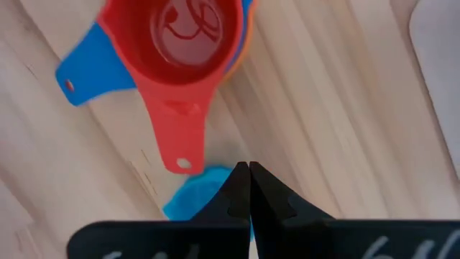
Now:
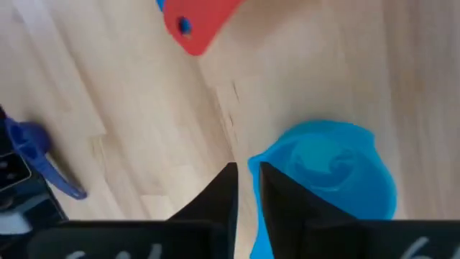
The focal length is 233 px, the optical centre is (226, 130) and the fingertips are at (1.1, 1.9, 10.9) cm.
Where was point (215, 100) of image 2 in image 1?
[132, 169]
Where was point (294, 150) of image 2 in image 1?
[195, 191]
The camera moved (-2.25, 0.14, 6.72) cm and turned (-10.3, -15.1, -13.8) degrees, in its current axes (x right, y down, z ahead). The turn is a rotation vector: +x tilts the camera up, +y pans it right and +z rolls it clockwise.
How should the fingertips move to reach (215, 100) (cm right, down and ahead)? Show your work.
Match in image 1: (132, 169)
Lens distortion: small
With the camera's turn undone = (132, 169) rotated by (10.3, 15.1, 13.8) degrees = (197, 111)
Shift in x = 197 - 215 = -18 px
Pixels from centre = 197 - 226 = -29 px
Depth = (focal length × move right - pixels from centre × move ahead) / shift = (233 × (-2.25) - (-29) × 6.72) / (-18) = (-524.25 - (-194.88)) / (-18) = -329.37 / (-18) = 18.3 cm
Right of the camera = (x - centre x) × depth / focal length = (215 - 226) × 18.3 / 233 = -0.9 cm
Down from the camera = (y - centre y) × depth / focal length = (100 - 130) × 18.3 / 233 = -2.4 cm
From the fingertips = (right, down, depth) - fingertips = (-0.9, -2.4, 18.3) - (1.1, 1.9, 10.9) = (-2.0, -4.3, 7.4) cm
If I closed now, would that point be between the fingertips? no
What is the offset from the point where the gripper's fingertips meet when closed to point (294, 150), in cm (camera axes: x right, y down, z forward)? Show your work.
Match in image 1: (195, 191)
Lens distortion: small
With the camera's turn undone = (195, 191) rotated by (10.3, 15.1, 13.8) degrees = (248, 146)
Shift in x = 248 - 294 = -46 px
Pixels from centre = 248 - 226 = 22 px
Depth = (focal length × move right - pixels from centre × move ahead) / shift = (233 × (-2.25) - 22 × 6.72) / (-46) = (-524.25 - 147.84) / (-46) = -672.09 / (-46) = 14.6 cm
Right of the camera = (x - centre x) × depth / focal length = (294 - 226) × 14.6 / 233 = 4.3 cm
Down from the camera = (y - centre y) × depth / focal length = (150 - 130) × 14.6 / 233 = 1.3 cm
From the fingertips = (right, down, depth) - fingertips = (4.3, 1.3, 14.6) - (1.1, 1.9, 10.9) = (3.2, -0.6, 3.7) cm
If I closed now, would that point be between the fingertips? no
